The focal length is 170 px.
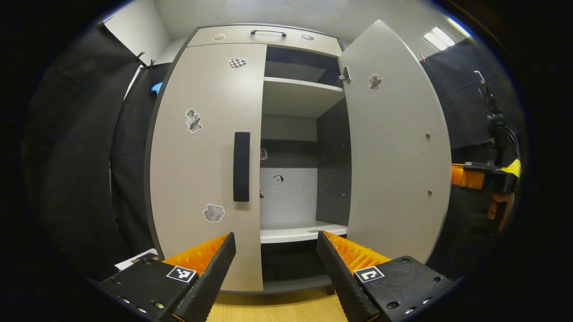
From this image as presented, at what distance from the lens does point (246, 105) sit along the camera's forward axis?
324 mm

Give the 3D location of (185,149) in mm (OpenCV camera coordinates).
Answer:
(-203, -27, 288)

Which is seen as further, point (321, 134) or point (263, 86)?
point (321, 134)

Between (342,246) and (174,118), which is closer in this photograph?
(342,246)

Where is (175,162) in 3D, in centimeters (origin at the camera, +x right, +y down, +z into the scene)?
(-22.2, 0.4, 28.1)

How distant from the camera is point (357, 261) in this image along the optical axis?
0.281 feet

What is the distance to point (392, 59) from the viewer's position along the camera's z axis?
21.4 centimetres

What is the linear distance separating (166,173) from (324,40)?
622 mm

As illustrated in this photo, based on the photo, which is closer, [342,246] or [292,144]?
[342,246]

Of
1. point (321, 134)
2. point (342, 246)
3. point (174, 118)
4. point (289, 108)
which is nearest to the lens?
point (342, 246)

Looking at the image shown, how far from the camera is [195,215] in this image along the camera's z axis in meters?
0.282

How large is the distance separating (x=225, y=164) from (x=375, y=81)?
14.55 inches

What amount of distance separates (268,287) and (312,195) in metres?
0.423

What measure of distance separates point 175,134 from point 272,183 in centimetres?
40.6

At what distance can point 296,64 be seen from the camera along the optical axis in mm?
465

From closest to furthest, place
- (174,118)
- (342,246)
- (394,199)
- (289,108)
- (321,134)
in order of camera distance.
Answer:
(342,246)
(394,199)
(174,118)
(289,108)
(321,134)

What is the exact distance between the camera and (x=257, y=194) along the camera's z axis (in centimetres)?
31.6

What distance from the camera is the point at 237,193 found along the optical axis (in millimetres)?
279

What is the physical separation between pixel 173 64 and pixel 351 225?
66.1 cm

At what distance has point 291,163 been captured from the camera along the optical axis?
2.065 feet

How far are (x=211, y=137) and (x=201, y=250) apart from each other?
0.259 meters

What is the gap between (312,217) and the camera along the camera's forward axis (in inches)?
25.24

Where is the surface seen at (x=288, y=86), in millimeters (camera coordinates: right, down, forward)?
(7, -218, 389)
